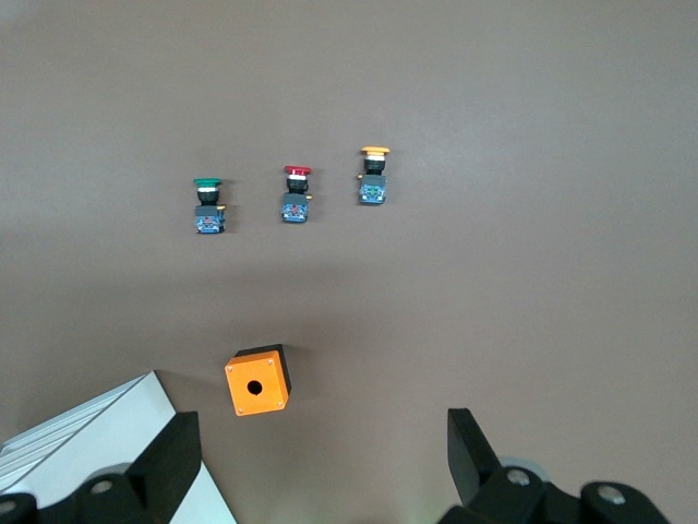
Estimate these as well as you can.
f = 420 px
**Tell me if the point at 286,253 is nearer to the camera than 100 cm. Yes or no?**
yes

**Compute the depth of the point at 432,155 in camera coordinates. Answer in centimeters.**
60 cm from the camera.

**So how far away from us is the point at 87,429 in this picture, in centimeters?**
Estimated at 48 cm.

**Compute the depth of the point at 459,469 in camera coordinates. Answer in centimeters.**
The point at 459,469 sits about 14 cm away.

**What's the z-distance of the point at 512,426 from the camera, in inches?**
It's about 26 in away.

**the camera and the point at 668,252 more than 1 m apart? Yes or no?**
no

